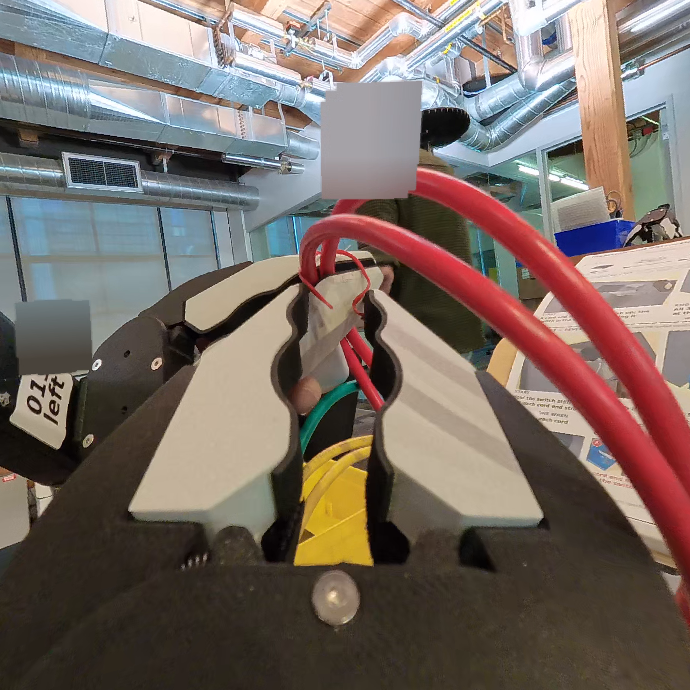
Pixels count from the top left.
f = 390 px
The spot at pixel (392,27) lies at roughly 268.8 centimetres from the camera.
The spot at pixel (100,537) and the spot at pixel (489,502) are 6.2 centimetres apart.
The estimated depth of the spot at pixel (668,528) from the camera is 7.0 centimetres.
The spot at pixel (489,502) sits 6.7 centimetres from the camera.
Between the spot at pixel (647,221) and the spot at pixel (100,537), the one lying at greater depth is the spot at pixel (647,221).
Taking depth into account, the spot at pixel (392,27) and the spot at pixel (647,221) are 235.8 centimetres apart.
Between the spot at pixel (316,380) and the spot at pixel (521,156), the distance is 446.9 centimetres.
The image puts the spot at pixel (521,156) at a depth of 383.1 centimetres.
